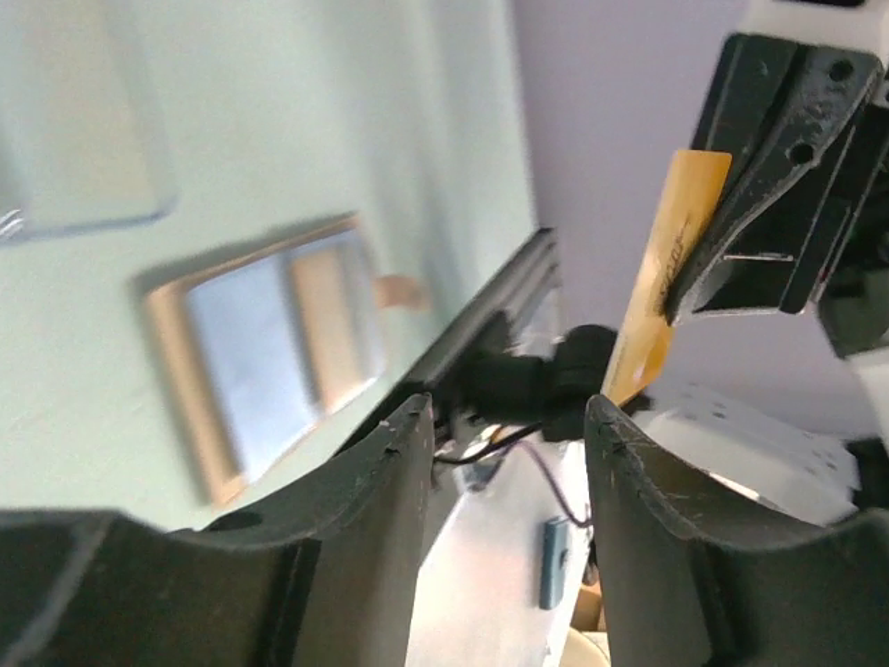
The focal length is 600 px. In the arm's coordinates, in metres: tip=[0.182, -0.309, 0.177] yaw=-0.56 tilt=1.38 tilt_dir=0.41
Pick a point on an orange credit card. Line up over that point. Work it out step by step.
Orange credit card: at (696, 173)
Where the gripper would land: (56, 404)
Gap right in the picture: about 0.055 m
Gap up in the picture: about 0.074 m
Picture right, in the arm's axes = (cos(yaw), sin(yaw)) = (cos(-0.56), sin(-0.56)) = (0.847, -0.531)
Picture up, in the arm's axes = (-sin(yaw), cos(yaw)) = (0.531, 0.847)
Move = gap right * picture right + gap up * picture up = 0.055 * (0.847, -0.531) + 0.074 * (0.531, 0.847) = (0.086, 0.033) m
New position = tip + move = (0.182, -0.309) + (0.086, 0.033) = (0.268, -0.276) m
Distance to move = sqrt(0.086^2 + 0.033^2) = 0.092 m
Already lined up (within 0.02 m)? 0.092 >= 0.02, so no
